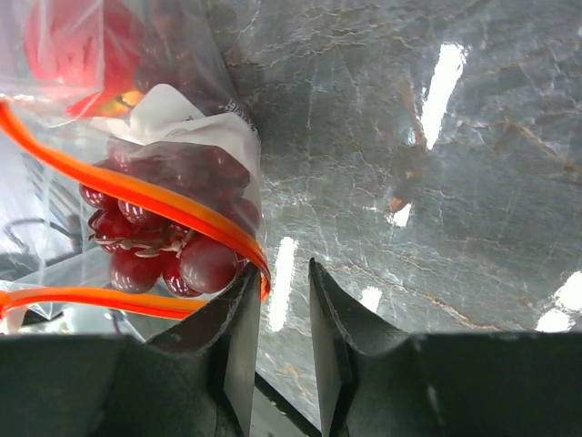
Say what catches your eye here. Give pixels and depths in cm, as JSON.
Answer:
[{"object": "zipper strip", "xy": [182, 211], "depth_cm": 11.5}, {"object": "grapes", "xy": [174, 250], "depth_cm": 13.7}]

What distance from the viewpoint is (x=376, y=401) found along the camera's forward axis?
0.051 m

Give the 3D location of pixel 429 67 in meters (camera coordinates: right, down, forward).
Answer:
(0.057, -0.061, 0.143)

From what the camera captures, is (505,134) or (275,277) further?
(275,277)

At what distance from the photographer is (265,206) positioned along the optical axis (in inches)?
9.28

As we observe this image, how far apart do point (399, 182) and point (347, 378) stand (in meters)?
0.126

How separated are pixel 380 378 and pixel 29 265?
0.536 m

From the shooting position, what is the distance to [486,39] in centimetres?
12.7

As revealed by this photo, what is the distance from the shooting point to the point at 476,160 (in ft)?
0.466

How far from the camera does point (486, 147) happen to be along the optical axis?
0.138 meters

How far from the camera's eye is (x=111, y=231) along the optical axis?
0.466ft

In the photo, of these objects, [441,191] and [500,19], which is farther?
[441,191]

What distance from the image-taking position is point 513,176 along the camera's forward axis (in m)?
0.135

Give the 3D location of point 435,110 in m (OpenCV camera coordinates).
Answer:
(0.060, -0.045, 0.147)

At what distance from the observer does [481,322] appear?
162 mm

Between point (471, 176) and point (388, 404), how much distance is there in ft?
0.406

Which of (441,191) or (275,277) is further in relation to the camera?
(275,277)
